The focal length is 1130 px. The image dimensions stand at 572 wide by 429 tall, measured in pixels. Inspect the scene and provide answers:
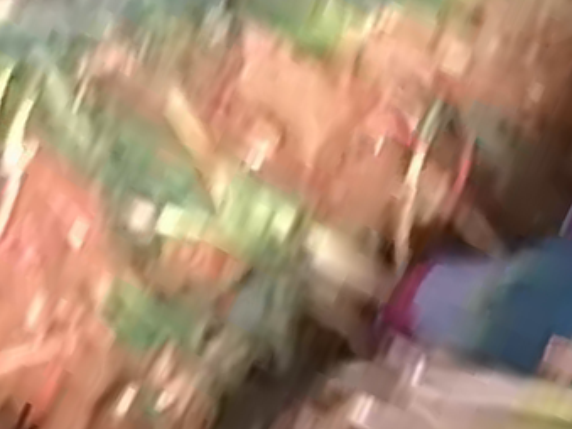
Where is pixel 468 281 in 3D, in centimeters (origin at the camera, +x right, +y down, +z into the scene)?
(28.2, 10.3, 173.2)

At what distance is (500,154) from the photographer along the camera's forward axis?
2.398m

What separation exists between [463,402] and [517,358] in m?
0.119

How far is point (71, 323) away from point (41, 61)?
54.5 cm

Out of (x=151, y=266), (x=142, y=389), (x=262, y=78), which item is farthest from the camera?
(x=262, y=78)

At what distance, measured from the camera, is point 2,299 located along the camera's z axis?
1.716 metres

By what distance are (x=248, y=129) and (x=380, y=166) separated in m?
0.280

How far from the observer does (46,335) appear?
174.9 centimetres

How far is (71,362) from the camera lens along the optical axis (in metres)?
1.747

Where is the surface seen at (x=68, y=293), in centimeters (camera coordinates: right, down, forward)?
(-34.4, 12.5, 182.0)

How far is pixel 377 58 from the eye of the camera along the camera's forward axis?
93.07 inches

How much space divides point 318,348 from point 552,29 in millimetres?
1172

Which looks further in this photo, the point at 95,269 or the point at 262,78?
the point at 262,78

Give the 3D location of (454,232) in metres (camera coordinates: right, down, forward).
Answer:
(0.346, 0.036, 2.304)

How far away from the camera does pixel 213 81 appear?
2.273m

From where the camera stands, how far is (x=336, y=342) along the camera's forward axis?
1920 millimetres

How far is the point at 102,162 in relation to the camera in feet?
6.657

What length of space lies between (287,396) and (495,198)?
812mm

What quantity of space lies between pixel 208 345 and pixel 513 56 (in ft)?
3.556

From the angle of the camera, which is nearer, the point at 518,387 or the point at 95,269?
the point at 518,387

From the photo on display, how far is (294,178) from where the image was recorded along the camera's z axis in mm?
2160

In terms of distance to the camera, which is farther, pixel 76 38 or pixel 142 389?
pixel 76 38

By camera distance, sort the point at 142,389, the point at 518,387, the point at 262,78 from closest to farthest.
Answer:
the point at 518,387, the point at 142,389, the point at 262,78
